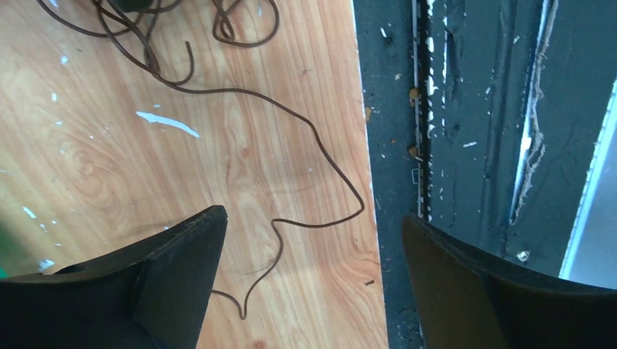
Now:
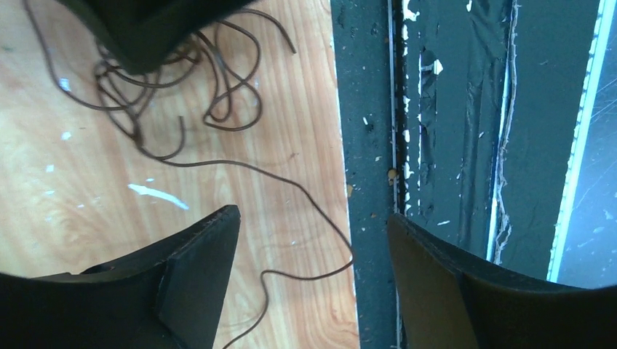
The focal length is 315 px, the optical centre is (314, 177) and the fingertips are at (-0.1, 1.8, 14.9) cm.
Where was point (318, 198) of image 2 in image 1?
[334, 124]
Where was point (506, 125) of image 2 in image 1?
[547, 25]
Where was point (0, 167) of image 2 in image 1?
[4, 97]
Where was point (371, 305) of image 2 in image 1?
[392, 236]
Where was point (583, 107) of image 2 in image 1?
out of view
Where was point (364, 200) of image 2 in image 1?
[384, 124]
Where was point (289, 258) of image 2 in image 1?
[301, 202]
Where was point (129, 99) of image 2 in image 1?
[130, 19]
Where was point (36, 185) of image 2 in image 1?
[44, 116]
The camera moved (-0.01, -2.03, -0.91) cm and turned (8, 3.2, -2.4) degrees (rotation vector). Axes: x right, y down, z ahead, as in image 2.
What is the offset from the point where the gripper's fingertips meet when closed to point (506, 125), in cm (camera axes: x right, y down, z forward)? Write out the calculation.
Match in image 1: (547, 25)
Lens distortion: small
With the camera's turn undone = (547, 25) rotated by (-8, -3.2, 2.4) degrees = (515, 89)
Shift in y = 89 − 125 = -36 px
Pixels from centre = 89 − 177 = -88 px
Depth = (focal length × move down − pixels from centre × move ahead) / shift = (315 × (-2.03) − (-88) × (-0.91)) / (-36) = (-639.45 − 80.08) / (-36) = -719.53 / (-36) = 20.0 cm
Right of the camera = (x − centre x) × depth / focal length = (506 − 314) × 20.0 / 315 = 12.2 cm
Down from the camera = (y − centre y) × depth / focal length = (125 − 177) × 20.0 / 315 = -3.3 cm
Offset = (right, down, depth) − fingertips = (12.2, -3.3, 20.0) − (-0.1, 1.8, 14.9) = (12.3, -5.1, 5.1) cm
Between the fingers? no
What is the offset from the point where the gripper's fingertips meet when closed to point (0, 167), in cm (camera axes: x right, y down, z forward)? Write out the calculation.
Match in image 1: (4, 97)
Lens distortion: small
With the camera's turn undone = (4, 97) rotated by (-8, -3.2, 2.4) degrees = (-20, 126)
Shift in y = 126 − 167 = -41 px
Pixels from centre = 126 − 177 = -51 px
Depth = (focal length × move down − pixels from centre × move ahead) / shift = (315 × (-2.03) − (-51) × (-0.91)) / (-41) = (-639.45 − 46.41) / (-41) = -685.86 / (-41) = 16.7 cm
Right of the camera ≈ -16.8 cm
Down from the camera ≈ -0.5 cm
Offset = (right, down, depth) − fingertips = (-16.8, -0.5, 16.7) − (-0.1, 1.8, 14.9) = (-16.7, -2.3, 1.8) cm
Between the fingers? no
